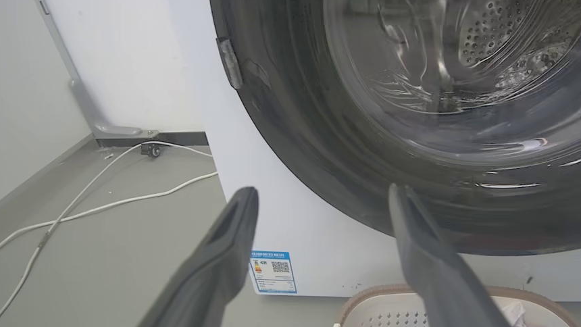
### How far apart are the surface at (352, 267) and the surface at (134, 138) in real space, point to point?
91.7 centimetres

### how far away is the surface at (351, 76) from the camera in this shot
35.2 centimetres

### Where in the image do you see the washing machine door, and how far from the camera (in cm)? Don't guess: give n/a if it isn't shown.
(329, 140), 35.5 centimetres

